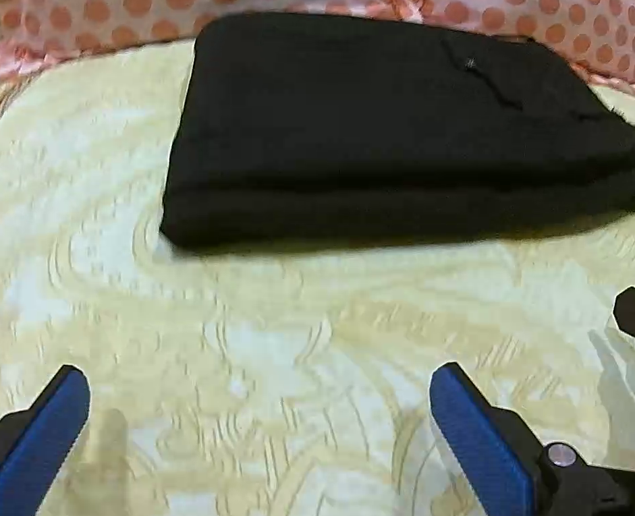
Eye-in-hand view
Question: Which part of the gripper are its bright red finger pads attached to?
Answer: The pads are blue, not red.

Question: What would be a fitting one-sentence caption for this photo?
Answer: A gripper's two fingers reach over a patterned cloth surface towards a folded dark item.

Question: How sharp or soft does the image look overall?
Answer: Somewhat soft, with little fine detail

Question: What's the z-distance of the point seen at (405, 131) from the camera, in m?
Answer: 0.189 m

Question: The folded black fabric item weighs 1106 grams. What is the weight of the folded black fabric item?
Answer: The folded black fabric item weighs 1106 grams.

